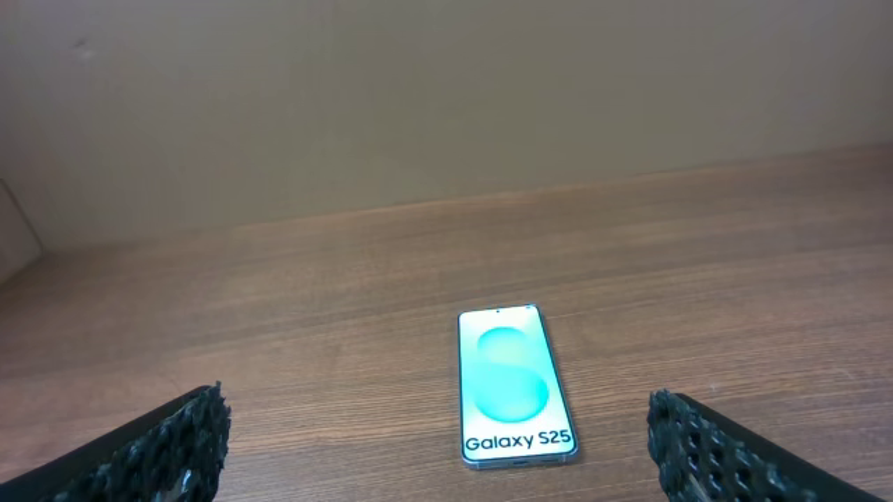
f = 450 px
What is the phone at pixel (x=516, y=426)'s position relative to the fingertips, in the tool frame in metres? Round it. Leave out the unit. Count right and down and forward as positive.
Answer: +0.04, +0.15, +0.14
